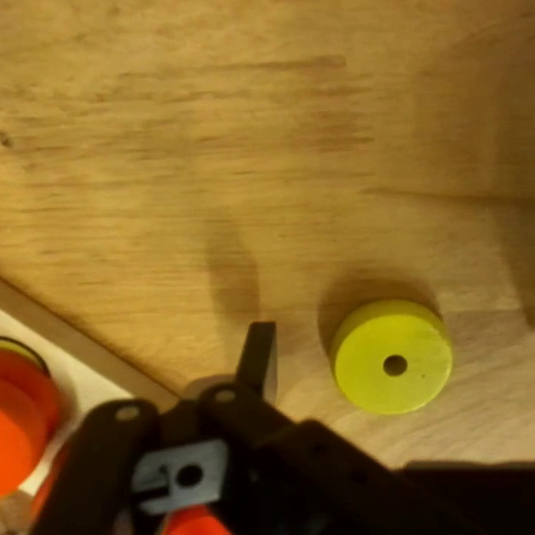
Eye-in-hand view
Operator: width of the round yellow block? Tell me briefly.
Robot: 1.4 inches, roughly.
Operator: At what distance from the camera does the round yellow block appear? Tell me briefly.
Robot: It's roughly 6.4 inches from the lens.
